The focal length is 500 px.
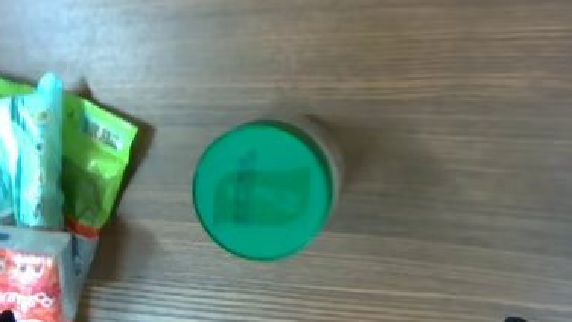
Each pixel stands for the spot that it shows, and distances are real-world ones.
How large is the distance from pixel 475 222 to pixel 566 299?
0.221 ft

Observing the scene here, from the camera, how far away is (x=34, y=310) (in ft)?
0.95

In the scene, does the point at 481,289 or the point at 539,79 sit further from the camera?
the point at 481,289

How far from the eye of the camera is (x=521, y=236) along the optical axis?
0.29m

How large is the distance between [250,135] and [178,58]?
0.395 feet

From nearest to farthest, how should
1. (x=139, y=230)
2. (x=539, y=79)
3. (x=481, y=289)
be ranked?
(x=539, y=79) → (x=481, y=289) → (x=139, y=230)

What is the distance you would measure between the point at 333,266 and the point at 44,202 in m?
0.19

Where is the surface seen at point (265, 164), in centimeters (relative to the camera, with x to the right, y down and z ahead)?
(-1.0, 0.2, 22.2)

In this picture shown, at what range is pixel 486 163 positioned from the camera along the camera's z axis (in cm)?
28.9

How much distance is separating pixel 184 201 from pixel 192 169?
23 millimetres

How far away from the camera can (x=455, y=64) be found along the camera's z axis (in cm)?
28.4

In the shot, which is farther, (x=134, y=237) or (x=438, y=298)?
(x=134, y=237)

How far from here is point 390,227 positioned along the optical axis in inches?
12.00

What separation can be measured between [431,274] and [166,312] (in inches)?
7.10

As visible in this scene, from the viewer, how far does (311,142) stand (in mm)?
226

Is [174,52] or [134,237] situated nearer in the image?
[174,52]

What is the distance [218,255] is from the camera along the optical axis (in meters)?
0.33

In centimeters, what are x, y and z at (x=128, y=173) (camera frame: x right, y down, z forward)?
(-10.8, 0.9, 33.3)

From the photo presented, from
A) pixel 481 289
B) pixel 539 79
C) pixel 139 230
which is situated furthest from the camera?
pixel 139 230

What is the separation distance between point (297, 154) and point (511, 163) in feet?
0.46

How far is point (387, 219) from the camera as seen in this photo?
0.999ft

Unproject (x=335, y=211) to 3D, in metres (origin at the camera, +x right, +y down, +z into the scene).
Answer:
(0.030, 0.032, 0.310)

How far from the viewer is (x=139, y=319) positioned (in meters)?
0.35
